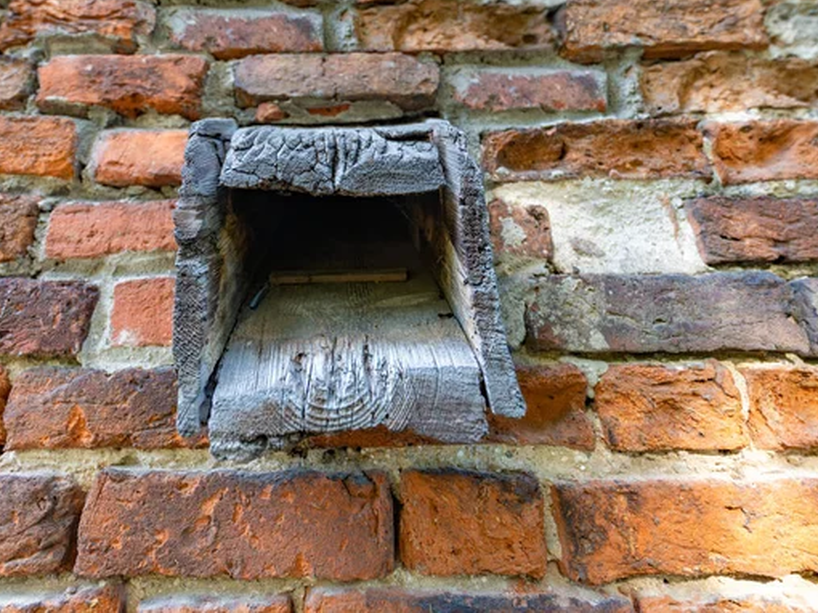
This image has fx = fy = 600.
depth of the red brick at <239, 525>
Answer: 43.9cm
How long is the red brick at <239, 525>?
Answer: 23.0cm
